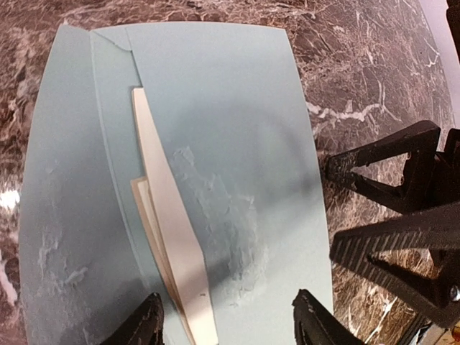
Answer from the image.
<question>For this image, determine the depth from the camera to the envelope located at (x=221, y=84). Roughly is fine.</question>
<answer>The envelope located at (x=221, y=84) sits about 11 cm away.</answer>
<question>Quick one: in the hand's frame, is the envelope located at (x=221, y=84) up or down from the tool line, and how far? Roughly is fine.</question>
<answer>Nudge it 8 cm up.</answer>
